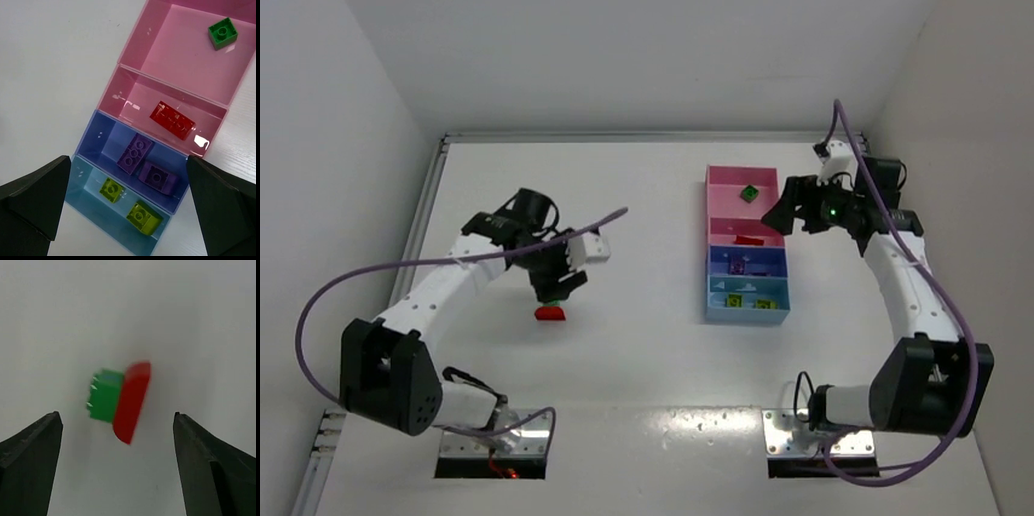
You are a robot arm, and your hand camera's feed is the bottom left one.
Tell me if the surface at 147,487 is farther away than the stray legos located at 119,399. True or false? True.
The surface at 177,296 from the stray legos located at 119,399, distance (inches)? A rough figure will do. 4 inches
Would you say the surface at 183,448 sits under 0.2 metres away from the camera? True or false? True.
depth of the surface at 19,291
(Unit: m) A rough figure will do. Roughly 0.24 metres from the viewpoint.
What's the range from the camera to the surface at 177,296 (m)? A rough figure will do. Depth: 0.23 metres.
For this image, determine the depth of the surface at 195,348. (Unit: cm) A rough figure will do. 25 centimetres or so.
